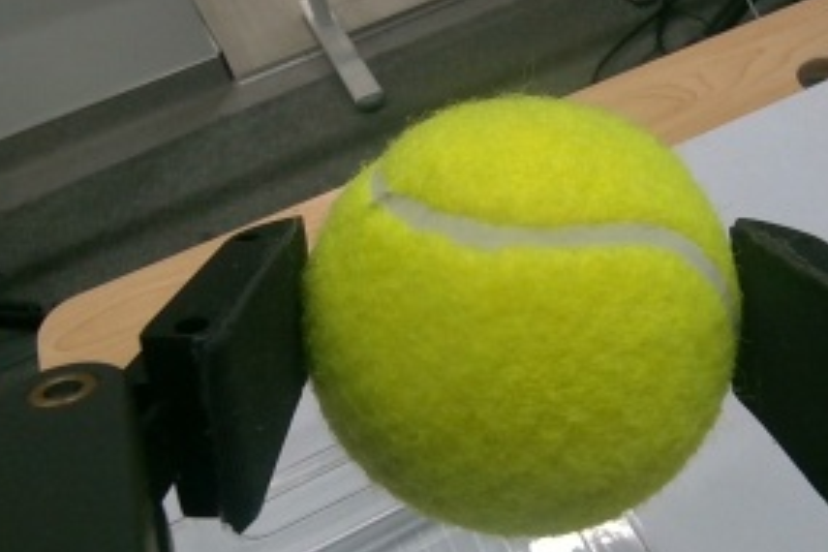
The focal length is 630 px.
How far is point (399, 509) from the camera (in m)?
0.27
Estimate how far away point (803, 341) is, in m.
0.08
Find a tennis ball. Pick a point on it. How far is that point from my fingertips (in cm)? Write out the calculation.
Where the fingertips would meet: pixel (504, 289), depth ≈ 10.8 cm
Tennis ball: pixel (521, 315), depth ≈ 6.5 cm
Ahead = object depth - fingertip depth = 6.5 - 10.8 = -4.3 cm
Right of the fingertips ≈ 0.0 cm
Down from the fingertips ≈ 0.4 cm
Total distance = sqrt(ahead^2 + right^2 + down^2) = sqrt((-4.3)^2 + 0.0^2 + 0.4^2) = 4.3 cm
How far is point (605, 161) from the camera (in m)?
0.07
